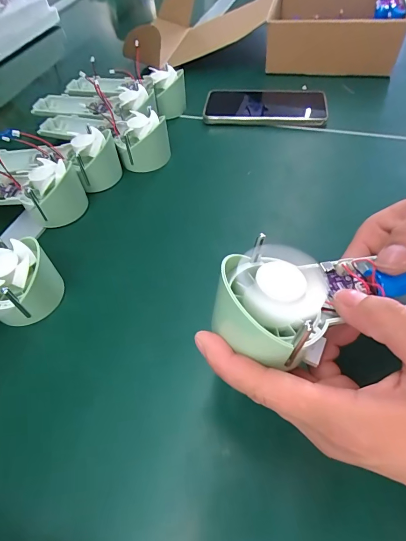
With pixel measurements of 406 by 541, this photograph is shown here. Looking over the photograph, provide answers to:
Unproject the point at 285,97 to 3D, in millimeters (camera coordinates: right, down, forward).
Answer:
(119, -249, 505)

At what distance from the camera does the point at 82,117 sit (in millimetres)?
456

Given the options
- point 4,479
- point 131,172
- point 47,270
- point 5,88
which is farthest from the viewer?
point 5,88

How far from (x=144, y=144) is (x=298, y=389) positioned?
12.81 inches

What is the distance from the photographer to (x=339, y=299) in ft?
0.59

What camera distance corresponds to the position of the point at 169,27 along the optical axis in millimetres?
739

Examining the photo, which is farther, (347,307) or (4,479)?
(4,479)

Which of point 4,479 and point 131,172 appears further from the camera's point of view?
point 131,172

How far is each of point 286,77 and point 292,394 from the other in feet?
1.78

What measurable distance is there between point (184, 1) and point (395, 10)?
428mm

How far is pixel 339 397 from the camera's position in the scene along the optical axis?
0.494 ft

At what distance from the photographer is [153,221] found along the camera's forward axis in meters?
0.37

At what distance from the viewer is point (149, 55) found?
23.56 inches

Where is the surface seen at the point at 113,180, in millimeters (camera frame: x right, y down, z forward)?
(-103, -103, 400)

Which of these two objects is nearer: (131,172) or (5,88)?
(131,172)

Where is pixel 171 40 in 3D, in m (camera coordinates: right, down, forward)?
(-0.064, -0.467, 0.717)

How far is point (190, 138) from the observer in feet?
1.52

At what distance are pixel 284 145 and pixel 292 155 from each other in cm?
2.1

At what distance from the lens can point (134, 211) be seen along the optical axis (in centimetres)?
38.1

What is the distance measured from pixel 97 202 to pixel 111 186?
2.8cm

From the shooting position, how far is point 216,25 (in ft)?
2.24

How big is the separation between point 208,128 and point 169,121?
0.06 metres

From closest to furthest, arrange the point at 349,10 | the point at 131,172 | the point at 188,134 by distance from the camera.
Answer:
the point at 131,172, the point at 188,134, the point at 349,10
